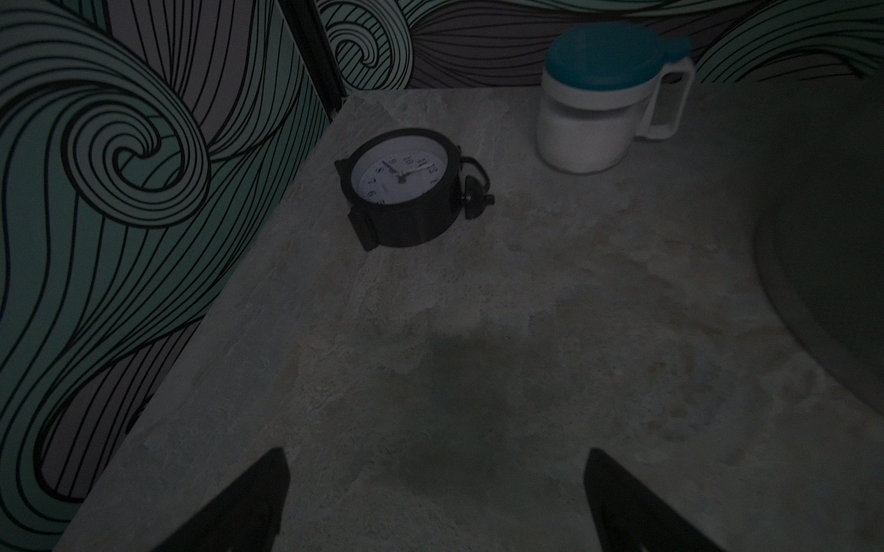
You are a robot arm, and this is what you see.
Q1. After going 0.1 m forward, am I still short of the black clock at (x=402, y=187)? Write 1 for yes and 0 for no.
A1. 1

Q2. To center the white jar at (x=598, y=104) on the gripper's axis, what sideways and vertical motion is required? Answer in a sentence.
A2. You'd go 0.124 m right and 0.095 m up.

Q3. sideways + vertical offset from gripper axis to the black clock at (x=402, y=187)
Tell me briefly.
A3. 0.026 m left and 0.038 m up, roughly.

